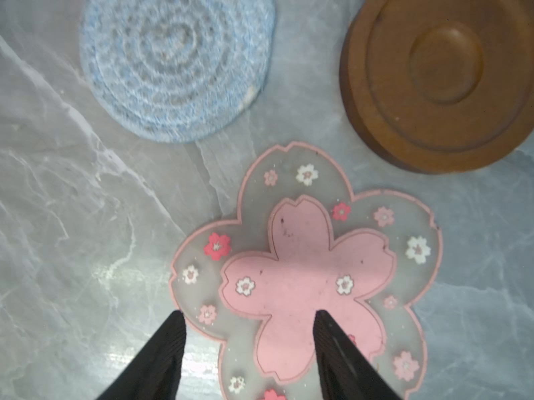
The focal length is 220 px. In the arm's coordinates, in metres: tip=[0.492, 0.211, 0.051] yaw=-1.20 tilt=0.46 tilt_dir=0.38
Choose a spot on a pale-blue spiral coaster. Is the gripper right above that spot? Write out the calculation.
Pale-blue spiral coaster: at (175, 66)
Where the gripper would land: (251, 288)
Error right in the image ≈ -0.044 m
Error up in the image ≈ 0.117 m
Image right, in the arm's axes = (cos(yaw), sin(yaw)) = (cos(-1.20), sin(-1.20)) = (0.362, -0.932)
Image up, in the arm's axes = (-sin(yaw), cos(yaw)) = (0.932, 0.362)
Move = error right × image right + error up × image up = -0.044 × (0.362, -0.932) + 0.117 × (0.932, 0.362) = (0.093, 0.083) m
Goal = tip + move = (0.492, 0.211) + (0.093, 0.083) = (0.585, 0.294) m
Distance to move = √(0.093² + 0.083²) = 0.125 m
Lined up (within 0.02 m)? 0.125 ≥ 0.02, so no
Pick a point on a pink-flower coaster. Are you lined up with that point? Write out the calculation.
Pink-flower coaster: at (307, 277)
Where the gripper would land: (251, 288)
Error right in the image ≈ 0.032 m
Error up in the image ≈ 0.006 m
Image right, in the arm's axes = (cos(yaw), sin(yaw)) = (cos(-1.20), sin(-1.20)) = (0.362, -0.932)
Image up, in the arm's axes = (-sin(yaw), cos(yaw)) = (0.932, 0.362)
Move = error right × image right + error up × image up = 0.032 × (0.362, -0.932) + 0.006 × (0.932, 0.362) = (0.017, -0.028) m
Goal = tip + move = (0.492, 0.211) + (0.017, -0.028) = (0.509, 0.183) m
Distance to move = √(0.017² + (-0.028)²) = 0.033 m
Lined up (within 0.02 m)? 0.033 ≥ 0.02, so no
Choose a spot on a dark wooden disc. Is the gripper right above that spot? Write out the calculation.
Dark wooden disc: at (449, 79)
Where the gripper would land: (251, 288)
Error right in the image ≈ 0.108 m
Error up in the image ≈ 0.112 m
Image right, in the arm's axes = (cos(yaw), sin(yaw)) = (cos(-1.20), sin(-1.20)) = (0.362, -0.932)
Image up, in the arm's axes = (-sin(yaw), cos(yaw)) = (0.932, 0.362)
Move = error right × image right + error up × image up = 0.108 × (0.362, -0.932) + 0.112 × (0.932, 0.362) = (0.143, -0.060) m
Goal = tip + move = (0.492, 0.211) + (0.143, -0.060) = (0.635, 0.151) m
Distance to move = √(0.143² + (-0.060)²) = 0.155 m
Lined up (within 0.02 m)? 0.155 ≥ 0.02, so no
